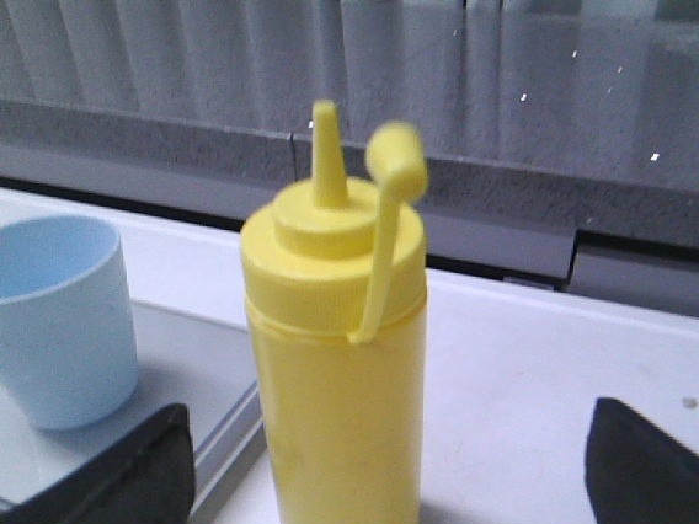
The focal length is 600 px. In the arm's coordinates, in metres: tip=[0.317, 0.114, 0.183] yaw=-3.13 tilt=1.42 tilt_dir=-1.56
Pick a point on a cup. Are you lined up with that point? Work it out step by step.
Cup: pixel (69, 372)
Where the gripper would land, going straight down: below the image
Offset right in the image ≈ -0.149 m
Offset up in the image ≈ 0.134 m
Image right, in the arm's axes = (cos(yaw), sin(yaw)) = (cos(-3.13), sin(-3.13)) = (-1.000, -0.012)
Image up, in the arm's axes = (-sin(yaw), cos(yaw)) = (0.012, -1.000)
Move = offset right × image right + offset up × image up = -0.149 × (-1.000, -0.012) + 0.134 × (0.012, -1.000) = (0.151, -0.132) m
Goal = tip + move = (0.317, 0.114) + (0.151, -0.132) = (0.468, -0.018) m
Distance to move = √(0.151² + (-0.132)²) = 0.201 m
Lined up (within 0.02 m)? 0.201 ≥ 0.02, so no
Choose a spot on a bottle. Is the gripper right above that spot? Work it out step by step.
Bottle: pixel (335, 252)
Where the gripper would land, going straight down: below the image
Offset right in the image ≈ -0.019 m
Offset up in the image ≈ 0.073 m
Image right, in the arm's axes = (cos(yaw), sin(yaw)) = (cos(-3.13), sin(-3.13)) = (-1.000, -0.012)
Image up, in the arm's axes = (-sin(yaw), cos(yaw)) = (0.012, -1.000)
Move = offset right × image right + offset up × image up = -0.019 × (-1.000, -0.012) + 0.073 × (0.012, -1.000) = (0.020, -0.073) m
Goal = tip + move = (0.317, 0.114) + (0.020, -0.073) = (0.337, 0.041) m
Distance to move = √(0.020² + (-0.073)²) = 0.076 m
Lined up (within 0.02 m)? 0.076 ≥ 0.02, so no
